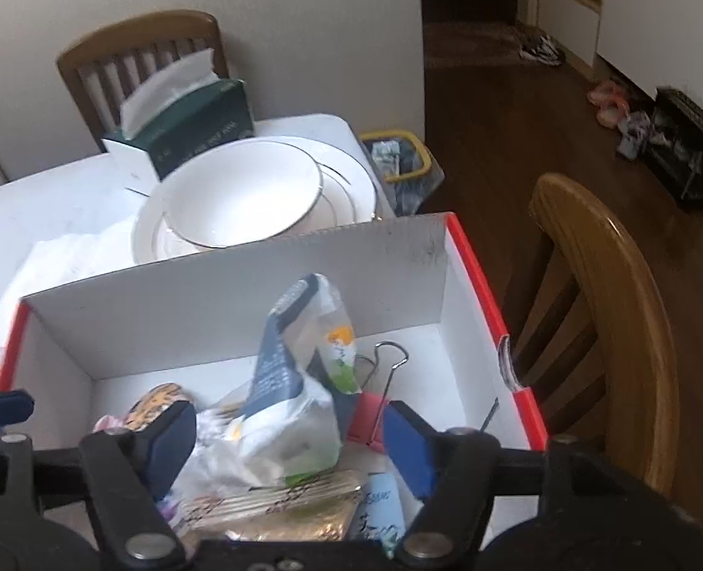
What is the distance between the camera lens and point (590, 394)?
0.385m

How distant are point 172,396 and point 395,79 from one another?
1158mm

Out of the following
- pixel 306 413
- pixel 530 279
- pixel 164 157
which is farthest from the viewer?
pixel 530 279

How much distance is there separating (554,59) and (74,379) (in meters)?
2.673

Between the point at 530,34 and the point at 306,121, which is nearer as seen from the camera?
the point at 306,121

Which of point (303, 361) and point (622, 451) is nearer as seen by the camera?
point (303, 361)

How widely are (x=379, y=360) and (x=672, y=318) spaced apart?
1.295 metres

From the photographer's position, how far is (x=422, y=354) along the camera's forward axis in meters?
0.331

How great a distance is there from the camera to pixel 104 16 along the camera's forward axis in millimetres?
903

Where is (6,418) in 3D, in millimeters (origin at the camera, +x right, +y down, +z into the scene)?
(-163, 64, 174)

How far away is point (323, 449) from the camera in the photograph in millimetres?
205

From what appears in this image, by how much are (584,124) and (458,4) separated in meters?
1.197

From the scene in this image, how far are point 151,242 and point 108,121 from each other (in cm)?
98.7

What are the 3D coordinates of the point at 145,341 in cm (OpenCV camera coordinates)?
(-14.3, 3.9, 30.5)

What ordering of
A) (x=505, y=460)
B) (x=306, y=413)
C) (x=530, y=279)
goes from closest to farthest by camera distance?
(x=505, y=460) → (x=306, y=413) → (x=530, y=279)

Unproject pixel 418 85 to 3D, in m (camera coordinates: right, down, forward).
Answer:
(0.200, -0.563, 1.241)

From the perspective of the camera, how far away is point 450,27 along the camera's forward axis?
2529mm

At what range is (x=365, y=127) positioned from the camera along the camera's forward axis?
1.320 meters

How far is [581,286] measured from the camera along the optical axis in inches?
16.13

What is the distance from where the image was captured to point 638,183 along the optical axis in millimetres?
1592

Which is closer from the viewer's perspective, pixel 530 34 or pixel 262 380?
pixel 262 380

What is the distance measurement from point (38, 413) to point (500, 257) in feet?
4.303

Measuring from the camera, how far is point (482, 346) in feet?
0.784
